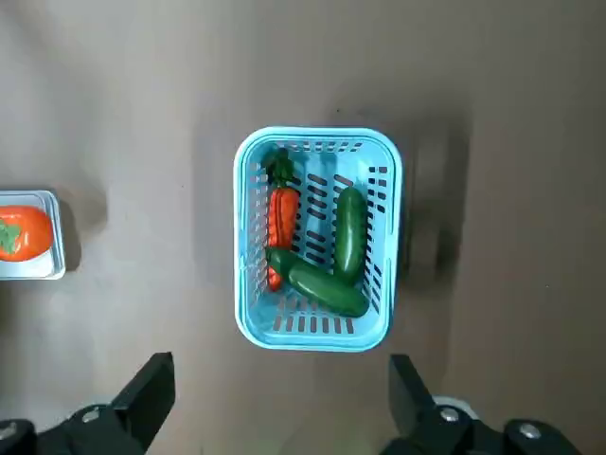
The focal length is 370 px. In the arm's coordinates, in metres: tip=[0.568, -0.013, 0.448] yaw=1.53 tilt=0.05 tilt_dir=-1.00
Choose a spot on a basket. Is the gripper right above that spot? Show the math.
Basket: pixel (318, 238)
Going straight down, the gripper lands at: (311, 223)
Gap right in the picture ≈ 0.011 m
Gap up in the picture ≈ -0.025 m
Picture right, in the arm's axes = (cos(yaw), sin(yaw)) = (cos(1.53), sin(1.53)) = (0.041, 0.999)
Picture up, in the arm's axes = (-sin(yaw), cos(yaw)) = (-0.999, 0.041)
Move = gap right × picture right + gap up × picture up = 0.011 × (0.041, 0.999) + (-0.025) × (-0.999, 0.041) = (0.025, 0.010) m
Goal = tip + move = (0.568, -0.013) + (0.025, 0.010) = (0.593, -0.003) m
Distance to move = √(0.025² + 0.010²) = 0.027 m
Lined up (within 0.02 m)? 0.027 ≥ 0.02, so no
